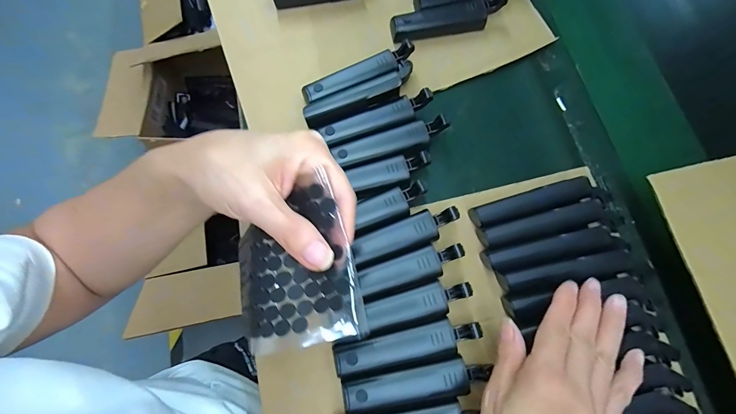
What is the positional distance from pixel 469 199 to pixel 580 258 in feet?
0.382

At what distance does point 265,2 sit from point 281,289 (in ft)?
1.313

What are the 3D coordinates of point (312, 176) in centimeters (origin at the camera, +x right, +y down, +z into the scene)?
(-3.5, -1.9, 20.9)

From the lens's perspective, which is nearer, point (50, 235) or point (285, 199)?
point (285, 199)

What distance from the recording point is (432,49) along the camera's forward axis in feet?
1.328

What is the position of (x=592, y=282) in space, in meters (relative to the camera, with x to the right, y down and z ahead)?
(0.182, 0.061, 0.268)

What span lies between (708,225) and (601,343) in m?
0.173

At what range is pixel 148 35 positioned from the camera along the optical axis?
1012mm

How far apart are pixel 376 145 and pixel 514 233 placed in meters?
0.170

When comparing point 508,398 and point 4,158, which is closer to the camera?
point 508,398

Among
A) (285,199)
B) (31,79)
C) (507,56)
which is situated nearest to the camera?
(285,199)

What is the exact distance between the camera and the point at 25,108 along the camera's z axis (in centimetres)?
122.2

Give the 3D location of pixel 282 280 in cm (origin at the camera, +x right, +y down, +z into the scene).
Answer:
(-5.5, 4.7, 21.2)

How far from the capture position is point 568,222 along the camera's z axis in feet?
1.052

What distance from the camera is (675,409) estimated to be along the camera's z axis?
10.88 inches

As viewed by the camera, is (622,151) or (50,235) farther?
(622,151)

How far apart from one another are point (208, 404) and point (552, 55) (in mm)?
526

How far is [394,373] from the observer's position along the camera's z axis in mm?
304

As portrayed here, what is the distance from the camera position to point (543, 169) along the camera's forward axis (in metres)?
0.364

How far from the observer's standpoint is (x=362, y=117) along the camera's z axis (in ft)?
1.241

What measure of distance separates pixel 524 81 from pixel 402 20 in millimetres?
165

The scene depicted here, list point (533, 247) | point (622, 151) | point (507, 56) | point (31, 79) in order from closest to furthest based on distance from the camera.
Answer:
point (533, 247), point (622, 151), point (507, 56), point (31, 79)

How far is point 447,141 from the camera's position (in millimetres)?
384
